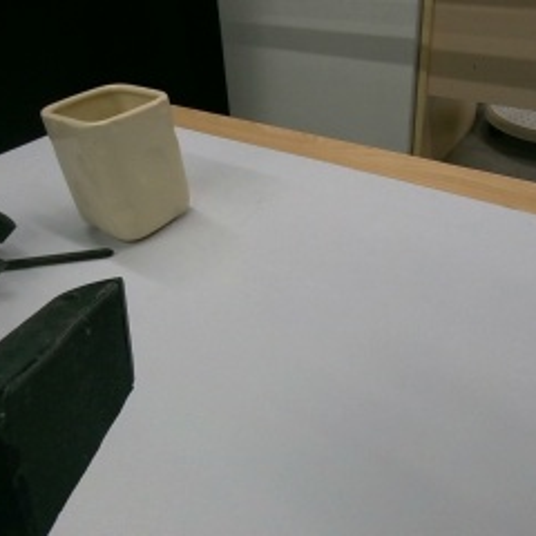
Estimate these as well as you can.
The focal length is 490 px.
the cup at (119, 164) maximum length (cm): 13
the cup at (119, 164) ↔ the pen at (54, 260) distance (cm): 10
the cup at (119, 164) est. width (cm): 9
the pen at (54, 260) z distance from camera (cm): 40
